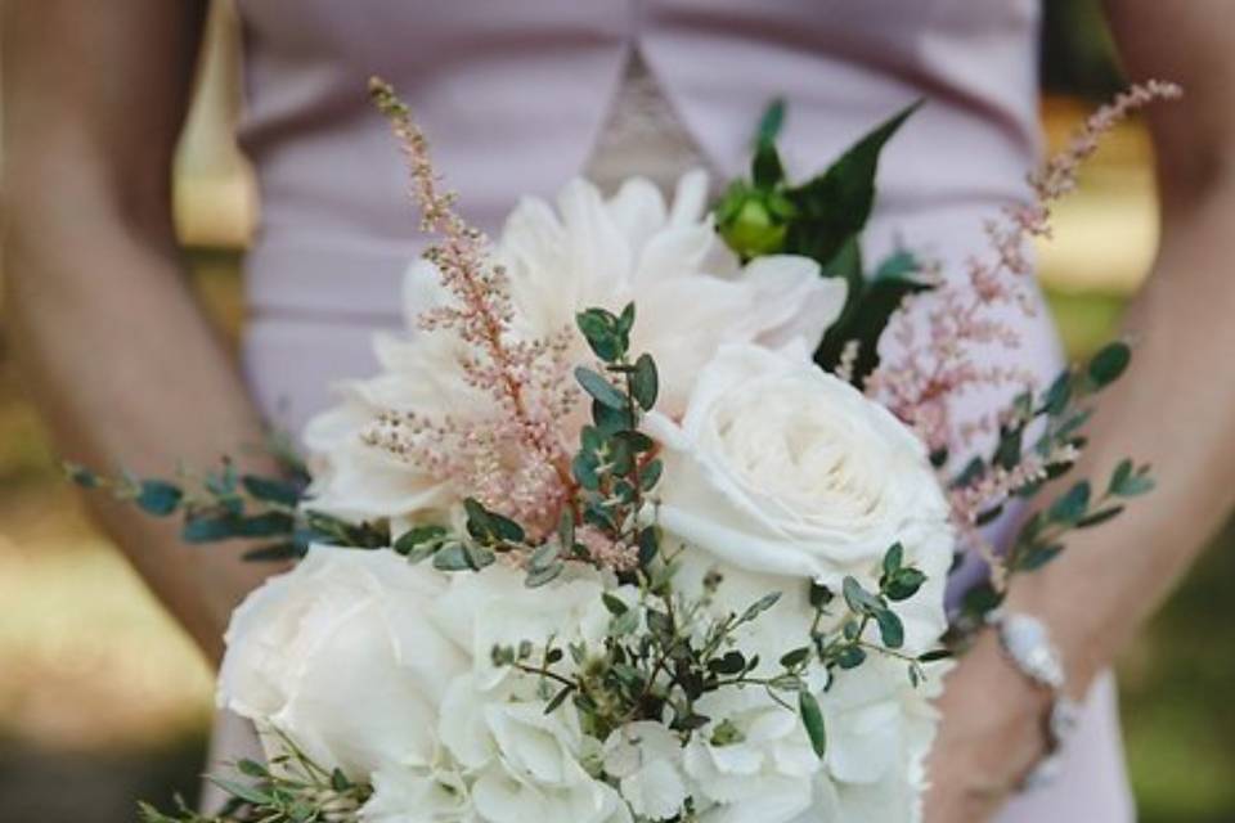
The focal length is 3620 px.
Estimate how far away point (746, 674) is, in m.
1.06
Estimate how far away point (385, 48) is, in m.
1.35
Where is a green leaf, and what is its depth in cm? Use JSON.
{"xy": [840, 196], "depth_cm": 124.3}
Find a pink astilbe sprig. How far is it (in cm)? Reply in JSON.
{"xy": [493, 364], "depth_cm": 109.1}
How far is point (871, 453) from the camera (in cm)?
109.6
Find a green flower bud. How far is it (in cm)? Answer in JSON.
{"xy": [754, 220], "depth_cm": 123.5}
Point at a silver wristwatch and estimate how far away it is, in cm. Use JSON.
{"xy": [1042, 675], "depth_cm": 126.8}
